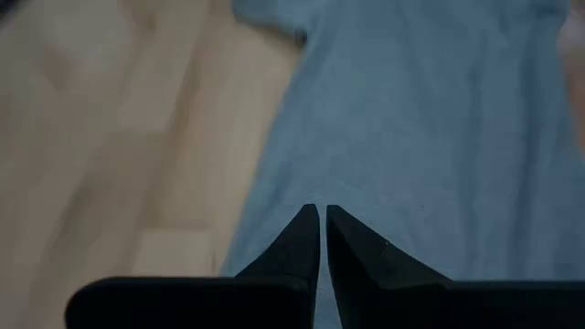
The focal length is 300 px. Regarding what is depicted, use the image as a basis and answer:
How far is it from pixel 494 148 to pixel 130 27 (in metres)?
0.35

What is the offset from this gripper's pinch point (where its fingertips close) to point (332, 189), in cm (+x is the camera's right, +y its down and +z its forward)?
(1.5, -0.3, 9.1)

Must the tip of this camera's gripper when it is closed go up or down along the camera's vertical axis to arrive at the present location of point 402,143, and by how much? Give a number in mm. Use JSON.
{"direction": "up", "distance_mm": 36}

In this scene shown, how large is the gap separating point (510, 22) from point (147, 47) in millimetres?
395

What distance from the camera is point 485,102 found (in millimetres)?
261

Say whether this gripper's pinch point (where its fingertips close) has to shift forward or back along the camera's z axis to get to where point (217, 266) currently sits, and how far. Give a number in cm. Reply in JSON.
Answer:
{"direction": "forward", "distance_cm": 6.2}

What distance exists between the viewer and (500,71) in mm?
288

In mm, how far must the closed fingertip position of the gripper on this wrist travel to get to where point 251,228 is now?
84

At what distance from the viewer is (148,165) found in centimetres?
20.8

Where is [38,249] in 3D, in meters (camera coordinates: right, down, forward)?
(-0.149, 0.048, 0.171)

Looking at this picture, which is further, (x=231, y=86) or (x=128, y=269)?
(x=231, y=86)

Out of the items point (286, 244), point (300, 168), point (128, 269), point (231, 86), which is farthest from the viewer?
point (231, 86)

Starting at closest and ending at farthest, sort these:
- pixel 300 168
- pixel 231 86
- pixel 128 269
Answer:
pixel 128 269 → pixel 300 168 → pixel 231 86

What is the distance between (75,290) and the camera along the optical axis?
0.16 metres

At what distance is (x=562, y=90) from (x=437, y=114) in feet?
0.45

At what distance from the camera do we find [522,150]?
233 mm

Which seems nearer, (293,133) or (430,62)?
(293,133)

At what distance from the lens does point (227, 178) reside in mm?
205

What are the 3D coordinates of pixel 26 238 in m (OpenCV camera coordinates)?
(-0.159, 0.043, 0.175)

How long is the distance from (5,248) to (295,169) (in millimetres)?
178

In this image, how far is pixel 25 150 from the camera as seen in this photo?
210 mm

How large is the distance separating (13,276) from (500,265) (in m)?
0.28

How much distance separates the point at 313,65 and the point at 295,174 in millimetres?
119

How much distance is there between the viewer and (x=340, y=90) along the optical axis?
0.26 metres

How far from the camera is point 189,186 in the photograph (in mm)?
200

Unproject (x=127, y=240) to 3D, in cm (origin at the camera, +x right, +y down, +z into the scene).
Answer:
(-10.0, 4.5, 17.6)

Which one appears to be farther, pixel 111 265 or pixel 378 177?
pixel 378 177
